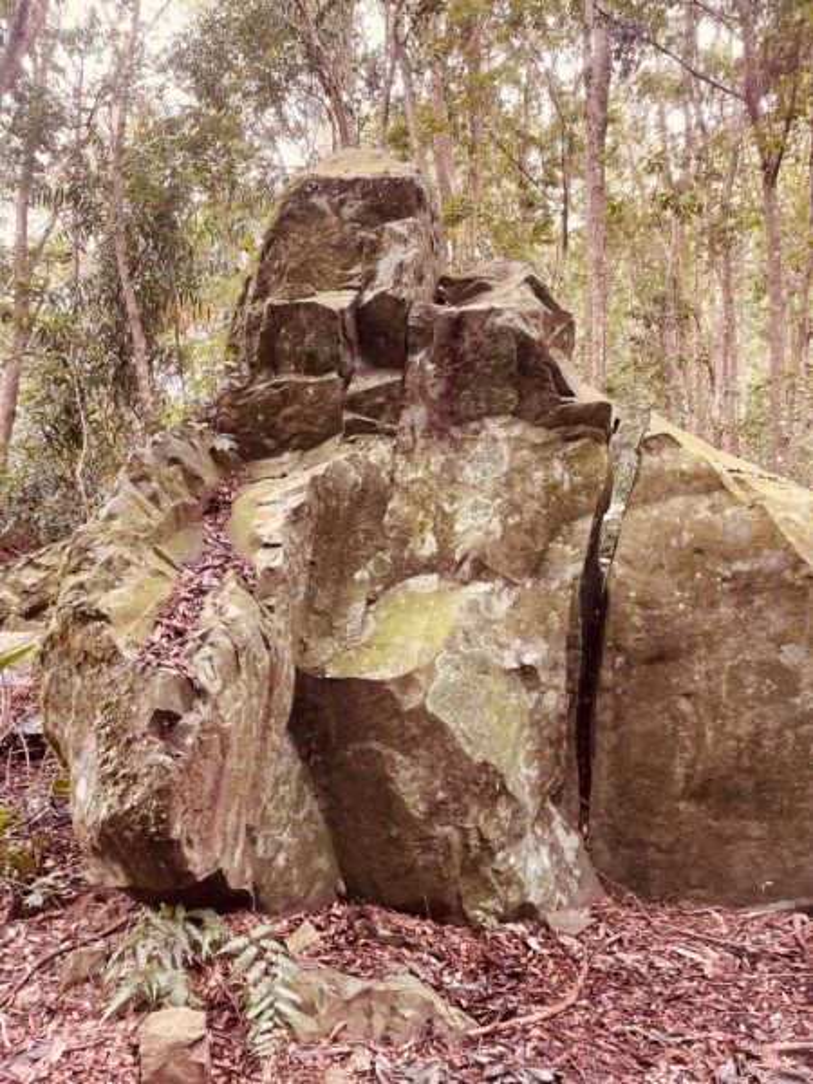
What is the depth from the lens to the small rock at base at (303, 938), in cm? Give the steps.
Opposite edges: (288, 950), (316, 928)
True size across the line of sight ≈ 18.4 cm
Apparent size = √((316 − 288)² + (950 − 928)²) = 36 px
Focal length ≈ 750 px
Distance from the camera = focal length × true size / apparent size = 750 × 18.4 / 36 = 383.3 cm
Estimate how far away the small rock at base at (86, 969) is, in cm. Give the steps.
Opposite edges: (60, 973), (106, 957)
True size across the line of sight ≈ 23.7 cm
Apparent size = √((106 − 60)² + (973 − 957)²) = 49 px
Distance from the camera = focal length × true size / apparent size = 750 × 23.7 / 49 = 362.8 cm
